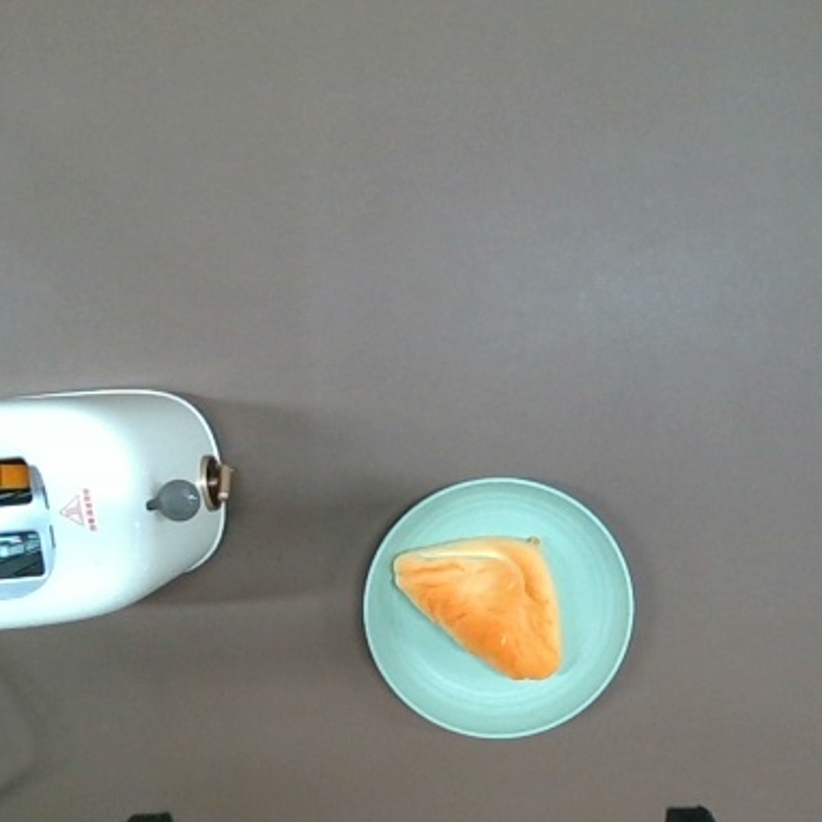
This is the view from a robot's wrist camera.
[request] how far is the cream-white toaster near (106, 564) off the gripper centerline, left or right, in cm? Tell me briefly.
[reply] Roughly 20.3 cm to the left.
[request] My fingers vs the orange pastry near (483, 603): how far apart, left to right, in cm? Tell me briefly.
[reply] It's 0.9 cm to the right.
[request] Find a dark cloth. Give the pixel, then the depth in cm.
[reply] This photo doesn't show any dark cloth.
